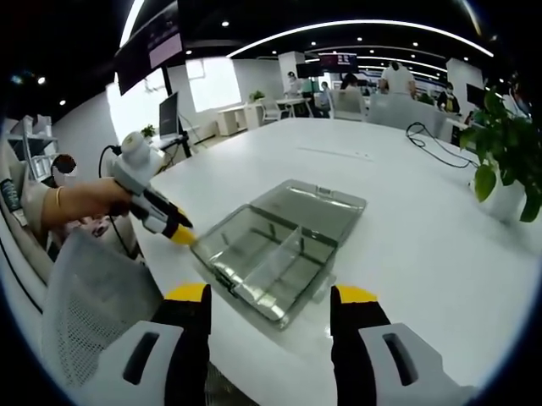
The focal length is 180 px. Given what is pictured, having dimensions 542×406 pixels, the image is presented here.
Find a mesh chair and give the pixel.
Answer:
[93,295]

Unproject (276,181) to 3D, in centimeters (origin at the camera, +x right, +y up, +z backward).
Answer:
(1.1, 6.1, -42.9)

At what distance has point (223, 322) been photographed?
17.5cm

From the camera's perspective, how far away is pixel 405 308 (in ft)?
0.461

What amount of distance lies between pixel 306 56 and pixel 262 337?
6.803 m

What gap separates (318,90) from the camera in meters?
3.078

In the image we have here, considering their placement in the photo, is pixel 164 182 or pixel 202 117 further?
pixel 202 117

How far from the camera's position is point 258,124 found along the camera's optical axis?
11.708 feet

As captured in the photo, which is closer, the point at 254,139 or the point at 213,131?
the point at 254,139

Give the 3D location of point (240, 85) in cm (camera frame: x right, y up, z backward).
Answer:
(-98.6, 376.7, -459.5)

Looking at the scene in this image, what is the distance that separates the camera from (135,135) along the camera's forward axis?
0.573ft

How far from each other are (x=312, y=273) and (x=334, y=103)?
213.3 cm

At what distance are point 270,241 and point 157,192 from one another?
22.6 centimetres

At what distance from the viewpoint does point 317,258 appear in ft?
0.756

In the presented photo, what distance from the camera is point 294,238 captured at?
0.215 m

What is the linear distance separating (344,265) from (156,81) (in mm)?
5272

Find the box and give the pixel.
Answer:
(272,249)

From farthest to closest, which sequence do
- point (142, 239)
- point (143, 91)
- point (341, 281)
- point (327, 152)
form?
point (143, 91)
point (327, 152)
point (142, 239)
point (341, 281)

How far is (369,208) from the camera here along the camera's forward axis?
29.5 centimetres
